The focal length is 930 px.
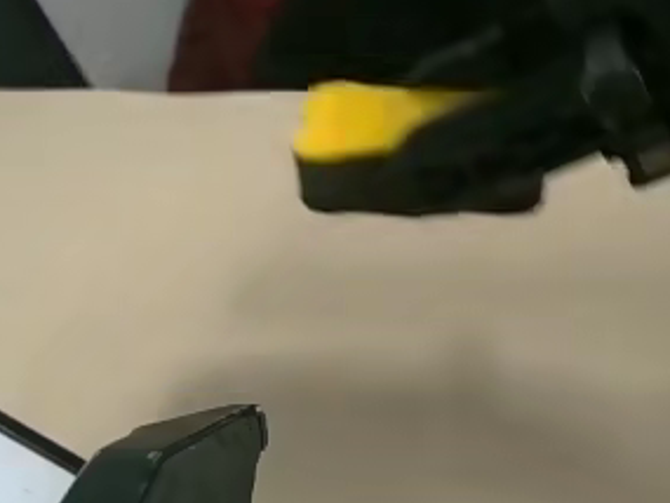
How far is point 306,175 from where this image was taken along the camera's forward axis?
24.7 centimetres

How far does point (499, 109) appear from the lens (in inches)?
8.50

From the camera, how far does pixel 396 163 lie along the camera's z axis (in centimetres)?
23.4

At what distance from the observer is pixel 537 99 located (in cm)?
21.1

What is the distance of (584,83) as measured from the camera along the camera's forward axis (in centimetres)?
20.3

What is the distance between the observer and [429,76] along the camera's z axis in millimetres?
258

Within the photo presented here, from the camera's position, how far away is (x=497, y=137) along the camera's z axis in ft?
0.706

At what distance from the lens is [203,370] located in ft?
0.989

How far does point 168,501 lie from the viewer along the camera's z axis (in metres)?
0.076
